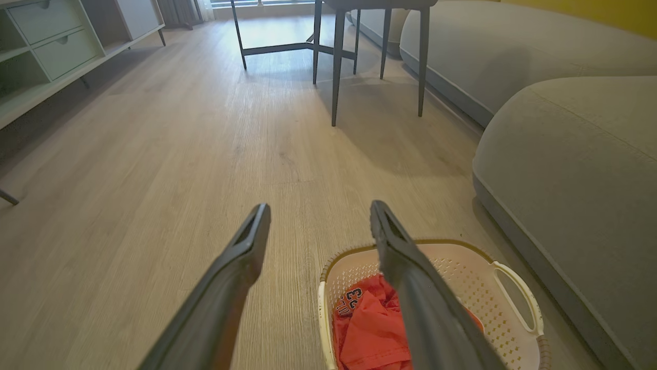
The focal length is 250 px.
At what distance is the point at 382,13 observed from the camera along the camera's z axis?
1.73 meters

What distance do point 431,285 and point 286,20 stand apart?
10.488 feet

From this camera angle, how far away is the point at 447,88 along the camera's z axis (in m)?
1.15

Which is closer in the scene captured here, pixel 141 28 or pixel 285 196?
pixel 285 196

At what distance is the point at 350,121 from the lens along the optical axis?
1.09 meters

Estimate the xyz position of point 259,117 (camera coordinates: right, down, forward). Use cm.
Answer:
(-30.1, -26.2, 112.3)

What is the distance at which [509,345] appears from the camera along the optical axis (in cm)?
35.3

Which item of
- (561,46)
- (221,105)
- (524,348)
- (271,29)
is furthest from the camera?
(271,29)

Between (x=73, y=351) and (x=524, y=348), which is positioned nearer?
(x=524, y=348)

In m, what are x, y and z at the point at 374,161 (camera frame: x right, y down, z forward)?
(0.163, -0.052, 0.871)

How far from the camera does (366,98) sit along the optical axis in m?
1.26

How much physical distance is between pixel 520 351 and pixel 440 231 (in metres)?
0.33

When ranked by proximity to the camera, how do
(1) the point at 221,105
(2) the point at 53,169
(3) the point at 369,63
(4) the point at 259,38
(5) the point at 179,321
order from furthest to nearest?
1. (4) the point at 259,38
2. (3) the point at 369,63
3. (1) the point at 221,105
4. (2) the point at 53,169
5. (5) the point at 179,321

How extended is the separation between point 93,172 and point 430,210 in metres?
1.13

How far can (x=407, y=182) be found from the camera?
79.0 centimetres

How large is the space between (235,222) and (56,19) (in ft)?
4.59

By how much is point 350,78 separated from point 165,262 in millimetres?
1287

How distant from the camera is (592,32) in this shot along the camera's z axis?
2.587 ft

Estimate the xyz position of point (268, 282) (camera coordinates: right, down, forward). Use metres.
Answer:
(-0.129, 0.232, 0.547)

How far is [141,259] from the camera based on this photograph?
23.55 inches

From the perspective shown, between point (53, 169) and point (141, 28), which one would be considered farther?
point (141, 28)

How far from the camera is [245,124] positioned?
108.2 centimetres

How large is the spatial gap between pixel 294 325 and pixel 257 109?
38.10 inches
